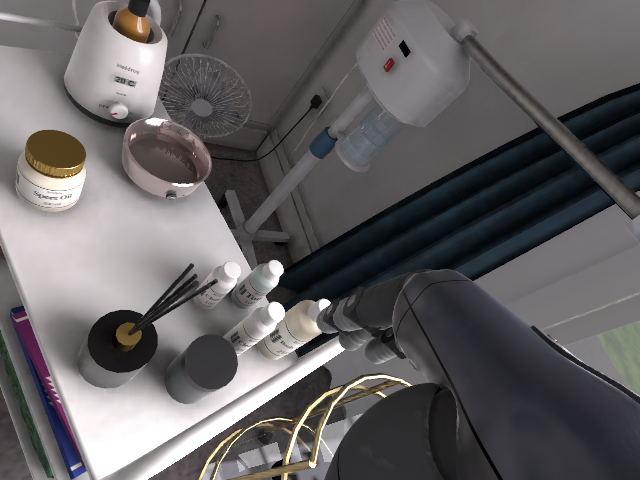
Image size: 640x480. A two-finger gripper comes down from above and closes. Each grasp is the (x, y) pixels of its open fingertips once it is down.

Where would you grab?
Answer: [[154, 296], [193, 272]]

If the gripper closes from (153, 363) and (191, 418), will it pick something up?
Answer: No

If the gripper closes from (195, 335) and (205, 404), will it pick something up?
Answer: Yes

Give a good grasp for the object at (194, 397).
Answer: [[193, 334], [209, 406]]

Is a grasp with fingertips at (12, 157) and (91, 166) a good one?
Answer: Yes

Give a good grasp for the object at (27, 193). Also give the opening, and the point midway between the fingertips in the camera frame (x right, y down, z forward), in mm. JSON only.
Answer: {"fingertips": [[9, 156], [93, 176]], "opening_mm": 89, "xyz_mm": [-336, -92, 498]}

